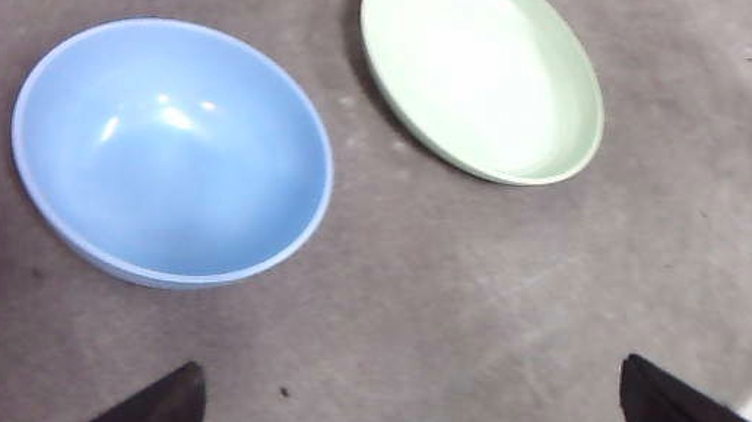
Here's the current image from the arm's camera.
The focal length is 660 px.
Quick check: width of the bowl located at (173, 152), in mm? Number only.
136

